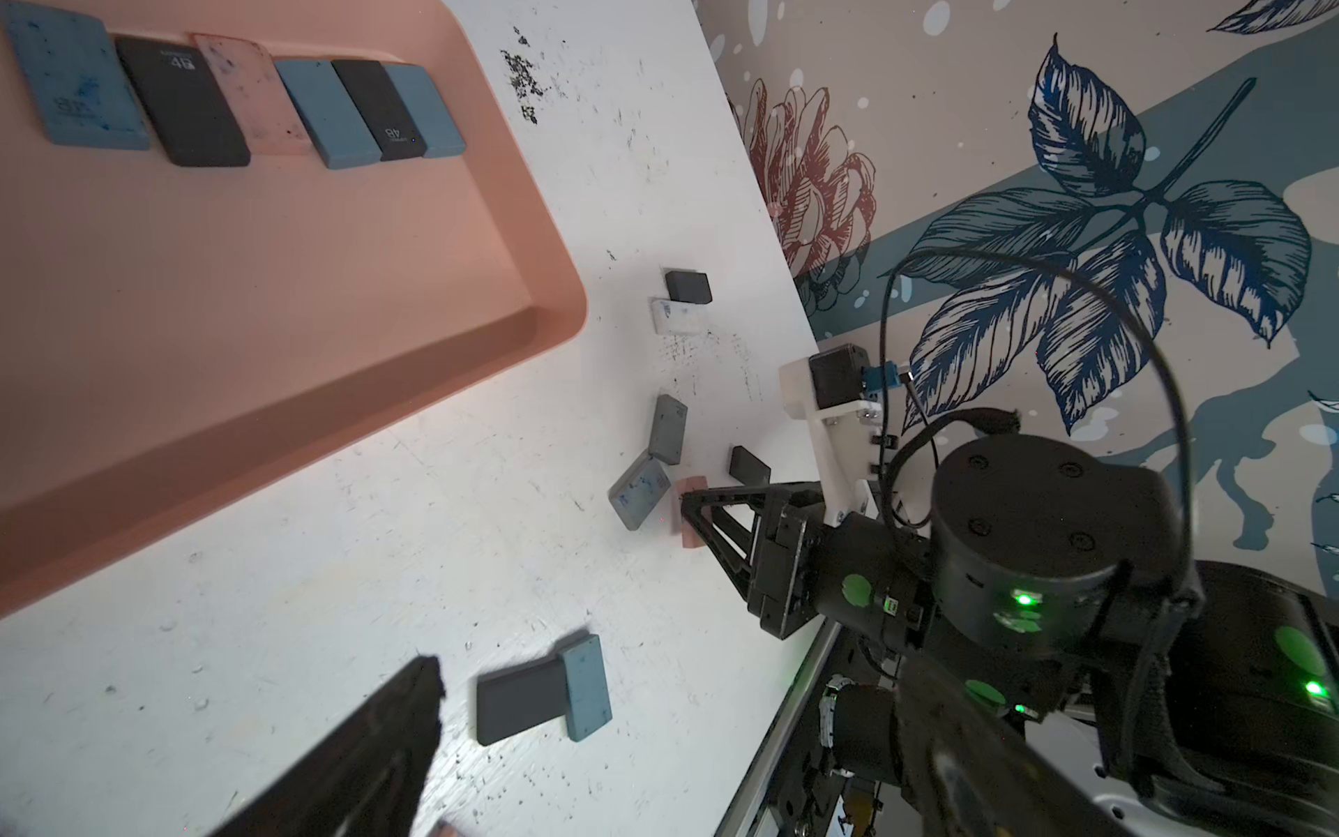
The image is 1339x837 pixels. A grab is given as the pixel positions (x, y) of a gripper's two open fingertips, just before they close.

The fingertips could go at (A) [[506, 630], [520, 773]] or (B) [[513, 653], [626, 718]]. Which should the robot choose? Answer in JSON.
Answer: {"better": "A", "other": "slips"}

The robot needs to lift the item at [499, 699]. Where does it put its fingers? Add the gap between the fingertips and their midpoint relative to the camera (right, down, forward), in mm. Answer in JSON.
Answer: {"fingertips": [[535, 638], [549, 748]], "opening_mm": 53, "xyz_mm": [-66, 141, 251]}

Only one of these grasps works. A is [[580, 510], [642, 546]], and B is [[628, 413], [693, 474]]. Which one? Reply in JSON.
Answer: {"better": "B", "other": "slips"}

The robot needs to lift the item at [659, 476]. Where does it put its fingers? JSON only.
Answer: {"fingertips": [[629, 422], [672, 520]]}

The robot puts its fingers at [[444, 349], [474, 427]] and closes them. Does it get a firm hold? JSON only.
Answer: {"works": true}

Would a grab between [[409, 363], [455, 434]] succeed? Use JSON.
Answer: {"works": true}

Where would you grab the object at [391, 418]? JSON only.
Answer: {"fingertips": [[432, 367], [460, 419]]}

